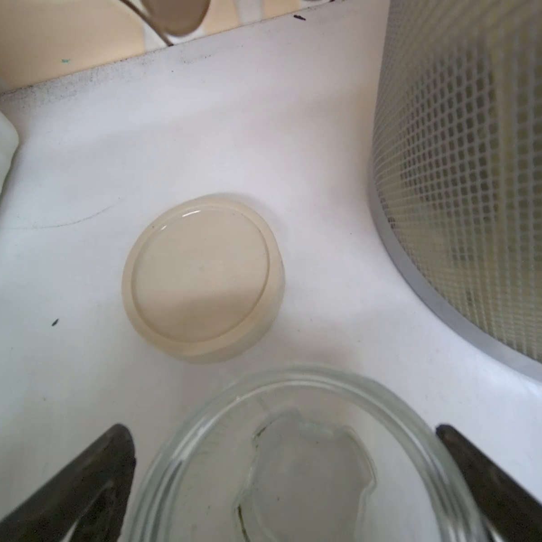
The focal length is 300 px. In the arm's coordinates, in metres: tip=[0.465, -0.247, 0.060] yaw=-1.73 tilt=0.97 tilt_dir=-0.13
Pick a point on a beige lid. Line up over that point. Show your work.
Beige lid: at (204, 269)
Spot straight below the gripper: (287, 442)
Gap right in the picture ≈ -0.045 m
Gap up in the picture ≈ 0.079 m
Picture right, in the arm's axes = (cos(yaw), sin(yaw)) = (cos(-1.73), sin(-1.73)) = (-0.159, -0.987)
Picture up, in the arm's axes = (-sin(yaw), cos(yaw)) = (0.987, -0.159)
Move = gap right × picture right + gap up × picture up = -0.045 × (-0.159, -0.987) + 0.079 × (0.987, -0.159) = (0.085, 0.032) m
Target = tip + move = (0.465, -0.247) + (0.085, 0.032) = (0.550, -0.215) m
Length of the move = √(0.085² + 0.032²) = 0.091 m
Lined up before moving (within 0.02 m)? 0.091 ≥ 0.02, so no
